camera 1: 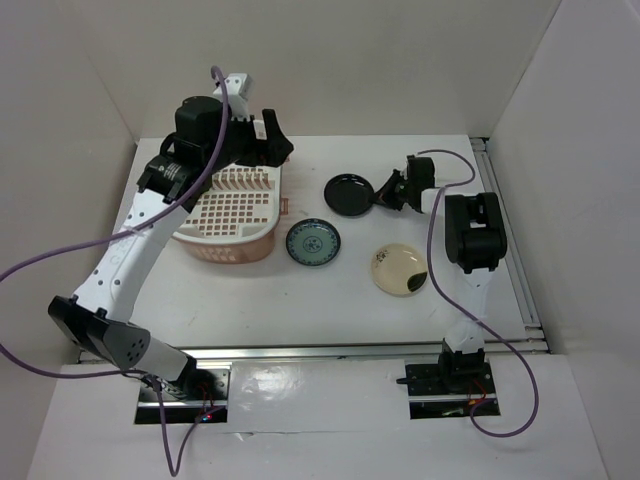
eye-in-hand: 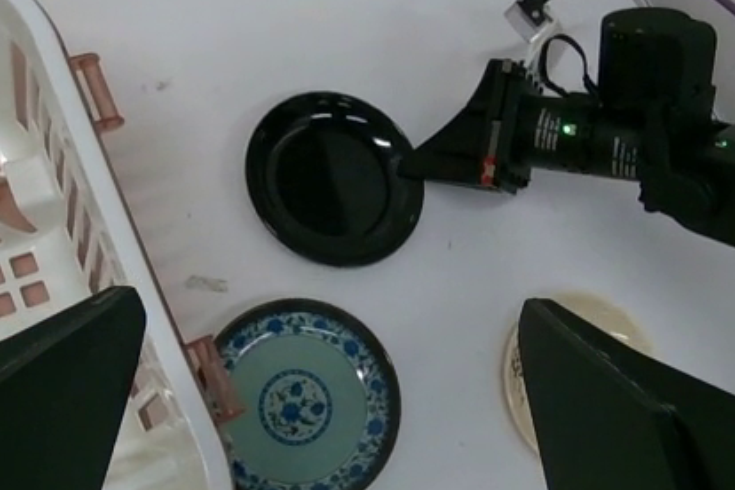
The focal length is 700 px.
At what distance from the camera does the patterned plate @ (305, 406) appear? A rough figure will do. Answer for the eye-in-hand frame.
0.51 m from the camera.
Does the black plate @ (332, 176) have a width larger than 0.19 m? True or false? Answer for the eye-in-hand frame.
False.
